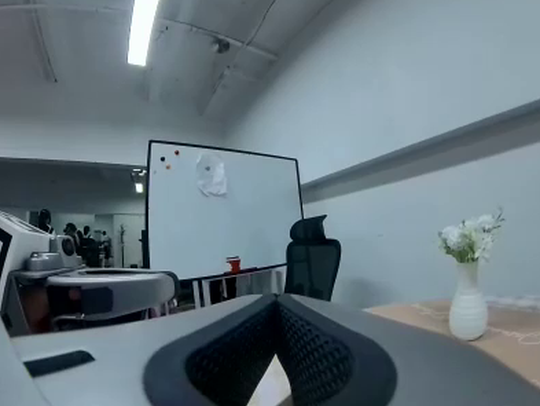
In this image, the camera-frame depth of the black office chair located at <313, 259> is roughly 1.207 m.
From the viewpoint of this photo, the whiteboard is 1.236 m away.
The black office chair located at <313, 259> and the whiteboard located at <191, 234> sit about 0.772 m from each other.
